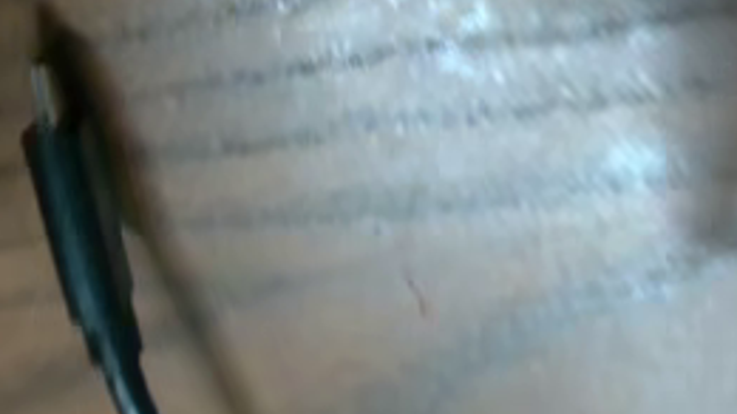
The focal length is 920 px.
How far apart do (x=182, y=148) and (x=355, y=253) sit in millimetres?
25

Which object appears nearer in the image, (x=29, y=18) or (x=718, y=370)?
(x=29, y=18)

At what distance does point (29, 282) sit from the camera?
0.123m

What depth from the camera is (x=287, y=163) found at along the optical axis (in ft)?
0.347

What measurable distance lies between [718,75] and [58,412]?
10.7cm

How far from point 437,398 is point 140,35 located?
0.218 ft

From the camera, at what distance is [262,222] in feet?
0.368

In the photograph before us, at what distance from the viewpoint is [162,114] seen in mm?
103

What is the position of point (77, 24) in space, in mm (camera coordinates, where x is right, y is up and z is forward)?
(-31, 20, 96)

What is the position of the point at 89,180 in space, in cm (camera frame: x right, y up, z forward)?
(-3.1, 0.3, 10.1)

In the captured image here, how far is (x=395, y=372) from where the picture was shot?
128mm

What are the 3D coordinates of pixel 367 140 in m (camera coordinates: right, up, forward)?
(0.000, 0.007, 0.103)

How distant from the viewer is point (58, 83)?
101 millimetres

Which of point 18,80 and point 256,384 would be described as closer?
point 18,80

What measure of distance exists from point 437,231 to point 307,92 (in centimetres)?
2.4

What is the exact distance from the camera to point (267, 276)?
118mm

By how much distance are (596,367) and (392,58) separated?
0.054 meters

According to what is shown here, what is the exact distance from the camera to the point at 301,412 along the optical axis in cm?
13.6

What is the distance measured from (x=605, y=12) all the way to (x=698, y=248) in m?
0.033

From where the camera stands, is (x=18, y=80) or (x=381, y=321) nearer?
(x=18, y=80)

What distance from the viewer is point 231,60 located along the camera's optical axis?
0.320 ft
